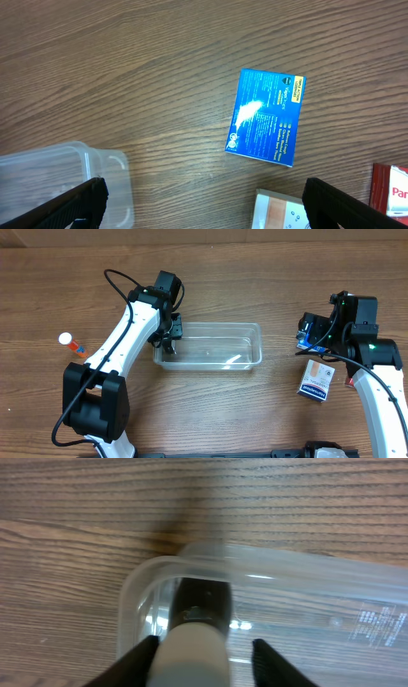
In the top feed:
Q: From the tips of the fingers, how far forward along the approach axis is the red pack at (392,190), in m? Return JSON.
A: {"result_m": 0.096}
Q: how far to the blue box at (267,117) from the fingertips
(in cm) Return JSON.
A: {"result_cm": 18.6}
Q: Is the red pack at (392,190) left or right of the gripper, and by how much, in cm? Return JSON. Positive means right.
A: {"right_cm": 20.4}
